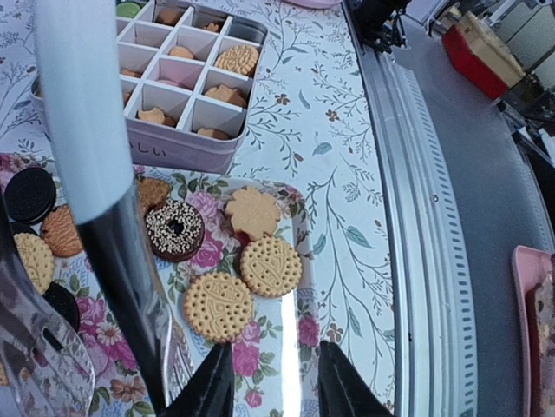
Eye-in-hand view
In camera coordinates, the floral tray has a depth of 20 centimetres.
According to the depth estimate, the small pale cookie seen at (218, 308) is 19 centimetres from the camera.
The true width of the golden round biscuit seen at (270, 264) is 5 centimetres.
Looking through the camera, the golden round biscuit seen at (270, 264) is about 22 centimetres away.
